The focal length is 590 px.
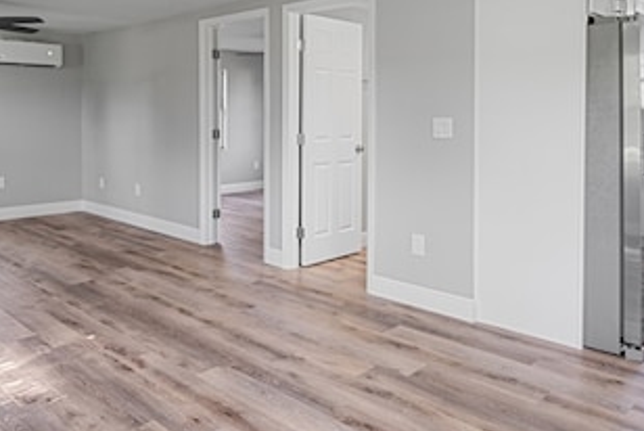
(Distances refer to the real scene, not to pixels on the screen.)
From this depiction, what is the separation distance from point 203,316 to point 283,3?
8.54ft

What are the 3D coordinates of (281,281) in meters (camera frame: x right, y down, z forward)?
(-0.35, 0.50, 4.78)

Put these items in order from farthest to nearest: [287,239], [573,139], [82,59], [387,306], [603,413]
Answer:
[82,59] → [287,239] → [387,306] → [573,139] → [603,413]

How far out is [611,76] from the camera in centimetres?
329

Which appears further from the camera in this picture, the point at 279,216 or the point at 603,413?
the point at 279,216

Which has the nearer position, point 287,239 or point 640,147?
point 640,147

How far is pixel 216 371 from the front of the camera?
3.13 meters

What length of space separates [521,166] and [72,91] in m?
5.96

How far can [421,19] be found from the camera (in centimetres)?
392

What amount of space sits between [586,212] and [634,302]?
0.52 metres

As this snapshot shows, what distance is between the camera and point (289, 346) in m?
3.49

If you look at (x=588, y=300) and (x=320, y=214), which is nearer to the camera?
(x=588, y=300)

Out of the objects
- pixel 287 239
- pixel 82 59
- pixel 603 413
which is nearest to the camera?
pixel 603 413

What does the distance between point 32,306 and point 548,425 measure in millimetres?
3167

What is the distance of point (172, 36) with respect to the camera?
599cm

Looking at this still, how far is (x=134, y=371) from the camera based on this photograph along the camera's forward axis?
308 cm

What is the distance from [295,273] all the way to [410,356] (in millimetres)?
1784

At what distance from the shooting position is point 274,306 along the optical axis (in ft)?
13.7

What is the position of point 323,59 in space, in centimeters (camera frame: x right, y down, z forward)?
(0, -139, 509)

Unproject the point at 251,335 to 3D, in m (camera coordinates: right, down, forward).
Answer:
(-0.43, 0.69, 3.62)

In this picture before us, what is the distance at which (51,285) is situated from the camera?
4449mm

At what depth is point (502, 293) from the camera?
12.6 ft

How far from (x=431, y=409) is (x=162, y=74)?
4.70 m
